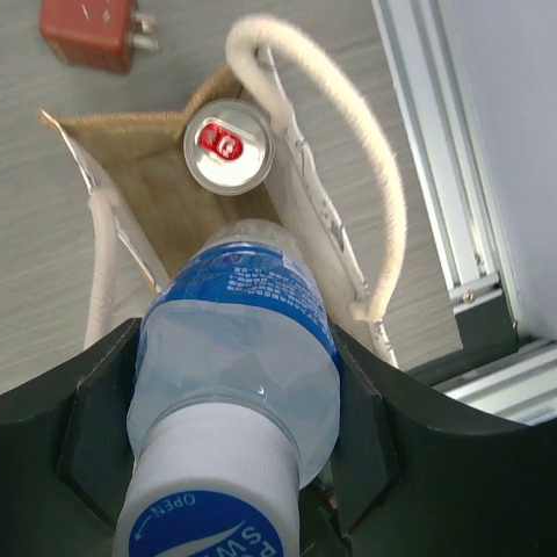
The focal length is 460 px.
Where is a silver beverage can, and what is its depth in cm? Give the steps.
Pixel: (230, 145)
Edge pixels: (228, 100), (228, 195)
Apparent size = 195 - 100 = 95 px
True size ≈ 5.2 cm
Depth = focal length * true size / apparent size = 460 * 5.2 / 95 = 25.2 cm
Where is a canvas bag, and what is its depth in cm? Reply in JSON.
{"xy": [150, 205], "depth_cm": 37.5}
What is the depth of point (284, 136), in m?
0.256
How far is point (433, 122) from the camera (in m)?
0.431
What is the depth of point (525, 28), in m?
0.371
